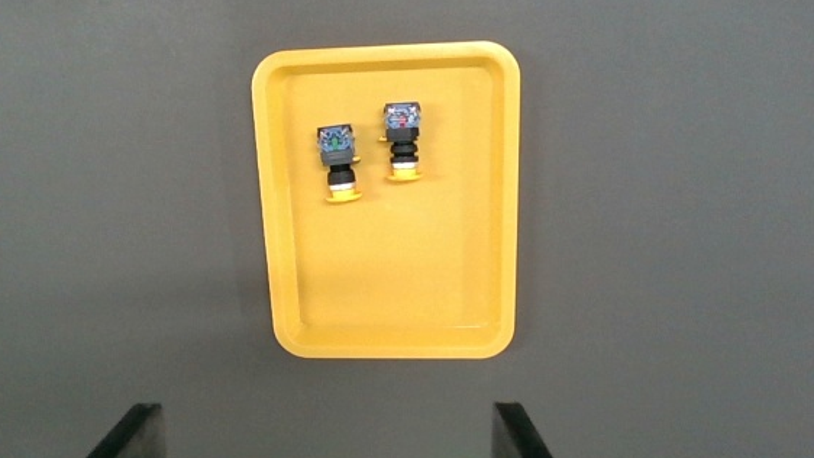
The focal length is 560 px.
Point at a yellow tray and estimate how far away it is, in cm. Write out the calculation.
Location: (400, 273)
Edge pixels: (385, 47), (385, 357)
Span in the image = 357 - 47 = 310 px
Real span ~ 33.3 cm
Distance = focal length * real span / span in the image = 560 * 33.3 / 310 = 60.2 cm
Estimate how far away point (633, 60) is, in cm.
54.7
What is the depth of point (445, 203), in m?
0.603
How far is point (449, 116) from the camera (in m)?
0.580
